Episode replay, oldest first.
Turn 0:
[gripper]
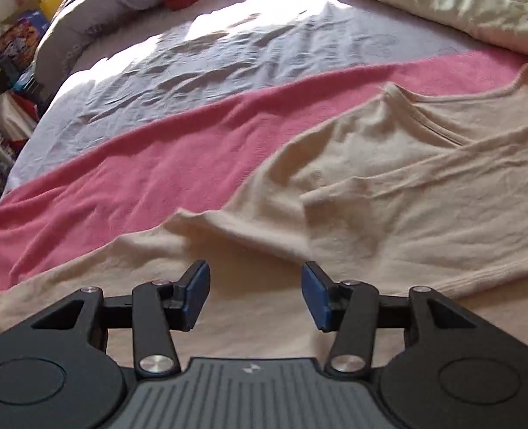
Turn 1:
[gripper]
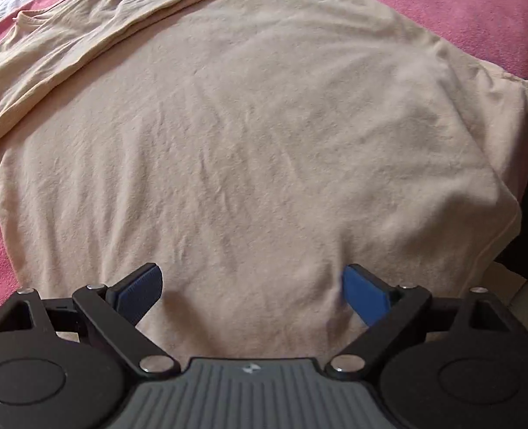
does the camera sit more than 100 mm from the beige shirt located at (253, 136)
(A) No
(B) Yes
B
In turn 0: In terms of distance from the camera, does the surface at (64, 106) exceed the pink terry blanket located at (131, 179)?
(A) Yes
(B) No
A
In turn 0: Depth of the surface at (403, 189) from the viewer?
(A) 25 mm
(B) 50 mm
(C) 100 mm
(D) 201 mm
D
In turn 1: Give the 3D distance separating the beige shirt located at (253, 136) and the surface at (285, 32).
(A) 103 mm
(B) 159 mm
A
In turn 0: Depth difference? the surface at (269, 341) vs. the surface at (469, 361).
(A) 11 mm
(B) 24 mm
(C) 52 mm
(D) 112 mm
D
